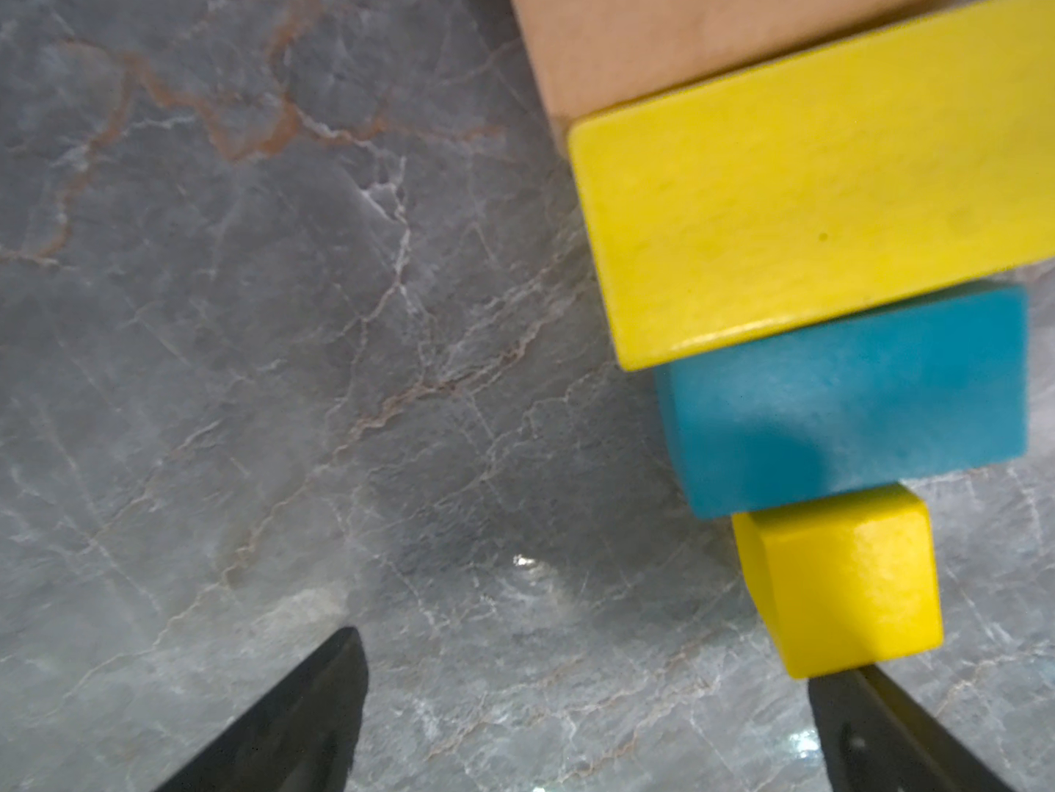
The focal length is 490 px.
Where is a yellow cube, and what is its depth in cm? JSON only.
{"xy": [835, 558], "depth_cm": 7.2}
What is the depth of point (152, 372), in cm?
9.4
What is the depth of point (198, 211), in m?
0.087
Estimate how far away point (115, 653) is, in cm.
10.8
